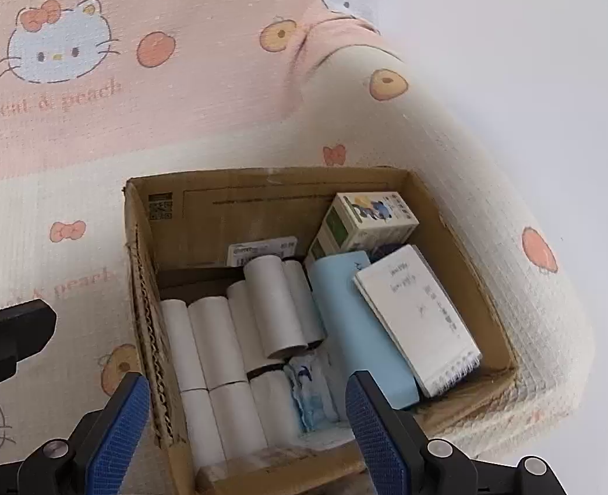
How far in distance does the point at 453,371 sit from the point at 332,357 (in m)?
0.124

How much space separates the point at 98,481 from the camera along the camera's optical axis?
0.191 ft

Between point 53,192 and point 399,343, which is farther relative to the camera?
point 53,192

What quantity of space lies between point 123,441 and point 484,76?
63.1cm

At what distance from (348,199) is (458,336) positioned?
0.179 meters

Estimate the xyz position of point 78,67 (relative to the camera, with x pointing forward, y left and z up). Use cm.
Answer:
(46.5, 35.9, 31.7)

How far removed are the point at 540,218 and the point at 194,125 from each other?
1.960ft

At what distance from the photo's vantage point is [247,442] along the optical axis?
322 millimetres

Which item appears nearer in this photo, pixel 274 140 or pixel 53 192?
pixel 53 192

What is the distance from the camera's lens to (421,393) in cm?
31.1

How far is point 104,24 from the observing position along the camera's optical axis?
43.5 cm

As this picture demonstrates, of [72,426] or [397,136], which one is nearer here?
[72,426]

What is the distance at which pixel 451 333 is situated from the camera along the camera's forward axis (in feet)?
1.094

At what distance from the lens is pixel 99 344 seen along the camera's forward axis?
0.397 meters

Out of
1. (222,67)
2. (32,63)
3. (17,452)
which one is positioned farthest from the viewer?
(222,67)

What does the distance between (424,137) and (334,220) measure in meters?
0.201

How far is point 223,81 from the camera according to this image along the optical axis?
23.77 inches

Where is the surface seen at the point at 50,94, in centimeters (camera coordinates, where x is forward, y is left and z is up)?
(46.4, 41.6, 27.8)

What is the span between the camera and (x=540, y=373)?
315mm

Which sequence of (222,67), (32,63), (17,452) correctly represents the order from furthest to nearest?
(222,67) > (32,63) > (17,452)

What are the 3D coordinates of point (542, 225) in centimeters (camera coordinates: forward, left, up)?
(41.3, -32.8, 3.7)

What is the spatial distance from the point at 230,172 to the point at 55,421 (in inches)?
14.16

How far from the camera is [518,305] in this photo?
1.158ft
